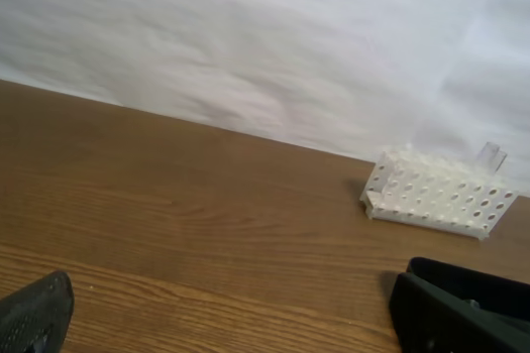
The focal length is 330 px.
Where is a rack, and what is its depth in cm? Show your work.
Pixel: (438, 190)
Edge pixels: (373, 169), (515, 197)
Size in the image = √((515 − 373)² + (197 − 169)²) = 145 px
Physical size ≈ 18.6 cm
Distance = focal length × physical size ÷ size in the image = 330 × 18.6 ÷ 145 = 42.3 cm
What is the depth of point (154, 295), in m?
0.291
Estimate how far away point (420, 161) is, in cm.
44.3
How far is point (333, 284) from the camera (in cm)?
34.2
